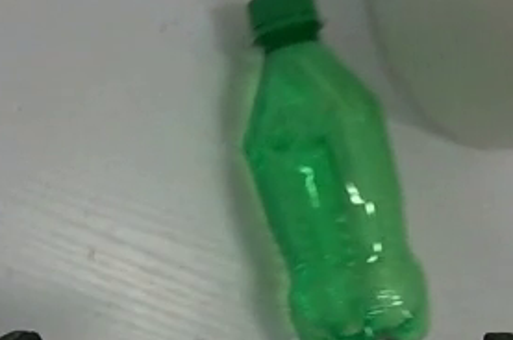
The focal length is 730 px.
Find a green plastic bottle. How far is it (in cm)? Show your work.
Location: (313, 146)
Endpoints: (257, 192), (390, 154)
Apparent size = sqrt((390 - 257)**2 + (192 - 154)**2) = 138 px
Real size ~ 6.0 cm
Depth = focal length * real size / apparent size = 730 * 6.0 / 138 = 31.7 cm
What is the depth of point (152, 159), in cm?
31.1
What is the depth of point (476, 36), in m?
0.303
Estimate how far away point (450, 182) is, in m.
0.386
